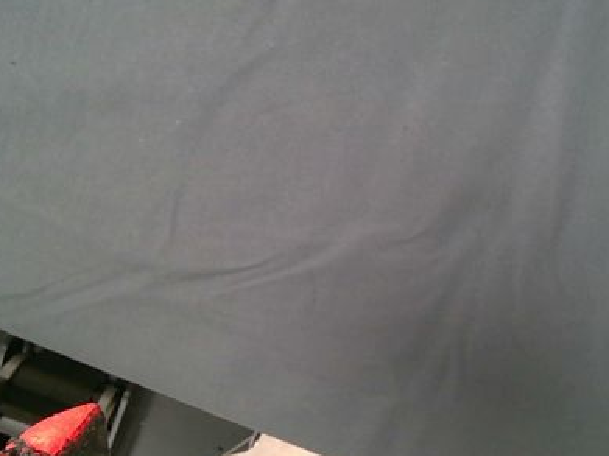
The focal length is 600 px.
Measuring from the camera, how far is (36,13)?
0.28 m

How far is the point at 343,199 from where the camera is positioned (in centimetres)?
29.6

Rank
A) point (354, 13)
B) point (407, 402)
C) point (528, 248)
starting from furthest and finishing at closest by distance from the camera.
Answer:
point (407, 402) > point (528, 248) > point (354, 13)

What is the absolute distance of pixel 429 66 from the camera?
0.919 feet

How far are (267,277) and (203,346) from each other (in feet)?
0.17

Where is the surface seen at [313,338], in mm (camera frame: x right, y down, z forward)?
(5, 58, 312)

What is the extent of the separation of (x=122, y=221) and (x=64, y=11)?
9.8 centimetres

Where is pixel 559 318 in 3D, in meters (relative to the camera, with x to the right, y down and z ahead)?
(0.135, 0.048, 0.305)

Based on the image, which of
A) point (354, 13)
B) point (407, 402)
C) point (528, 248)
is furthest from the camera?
point (407, 402)

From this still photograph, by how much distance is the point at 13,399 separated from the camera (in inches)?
31.65

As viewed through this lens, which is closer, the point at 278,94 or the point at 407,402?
the point at 278,94

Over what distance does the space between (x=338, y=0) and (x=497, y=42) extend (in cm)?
7.6

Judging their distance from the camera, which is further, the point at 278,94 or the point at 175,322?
the point at 175,322

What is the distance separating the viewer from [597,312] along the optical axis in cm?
30.3

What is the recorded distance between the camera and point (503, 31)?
275 millimetres

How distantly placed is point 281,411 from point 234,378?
0.104ft

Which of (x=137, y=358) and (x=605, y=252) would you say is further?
(x=137, y=358)

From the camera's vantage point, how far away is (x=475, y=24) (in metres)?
0.28

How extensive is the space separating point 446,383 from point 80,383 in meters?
0.70

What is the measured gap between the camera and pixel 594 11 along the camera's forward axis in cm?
27.1

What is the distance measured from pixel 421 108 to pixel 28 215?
198 mm

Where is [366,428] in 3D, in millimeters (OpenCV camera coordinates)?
(35, 111, 323)

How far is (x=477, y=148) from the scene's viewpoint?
0.29m
